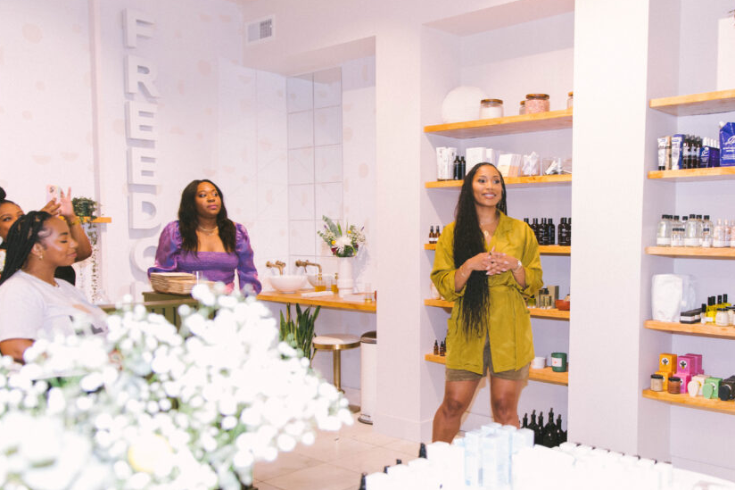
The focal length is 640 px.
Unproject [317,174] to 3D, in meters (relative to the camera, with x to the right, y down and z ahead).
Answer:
(-0.43, -0.61, 5.52)

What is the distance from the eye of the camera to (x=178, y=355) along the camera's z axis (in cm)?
93

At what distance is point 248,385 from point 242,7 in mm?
5143

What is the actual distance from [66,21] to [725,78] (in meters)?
4.18

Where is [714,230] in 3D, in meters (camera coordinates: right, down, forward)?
(1.69, -0.07, 3.09)

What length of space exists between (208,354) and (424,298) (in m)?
3.36

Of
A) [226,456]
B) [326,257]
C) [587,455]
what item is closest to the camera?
[226,456]

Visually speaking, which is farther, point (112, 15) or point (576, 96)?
point (112, 15)

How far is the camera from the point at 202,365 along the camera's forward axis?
2.96 ft

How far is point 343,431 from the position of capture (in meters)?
4.48

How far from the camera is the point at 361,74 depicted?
512cm

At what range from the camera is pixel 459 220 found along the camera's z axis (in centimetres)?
317

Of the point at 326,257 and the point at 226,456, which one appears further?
the point at 326,257

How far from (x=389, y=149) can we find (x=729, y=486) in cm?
306

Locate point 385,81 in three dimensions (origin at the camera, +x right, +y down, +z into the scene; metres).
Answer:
(0.12, -1.11, 4.31)

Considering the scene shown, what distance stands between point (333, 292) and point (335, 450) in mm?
1395

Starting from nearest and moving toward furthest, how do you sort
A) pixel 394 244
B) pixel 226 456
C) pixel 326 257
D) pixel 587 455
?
pixel 226 456 < pixel 587 455 < pixel 394 244 < pixel 326 257

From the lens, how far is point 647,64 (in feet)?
10.3

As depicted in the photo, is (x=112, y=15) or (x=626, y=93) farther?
(x=112, y=15)

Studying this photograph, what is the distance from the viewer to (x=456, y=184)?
13.0ft

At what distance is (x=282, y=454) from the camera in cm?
408

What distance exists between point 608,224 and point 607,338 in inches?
23.5

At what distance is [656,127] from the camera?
3.28m
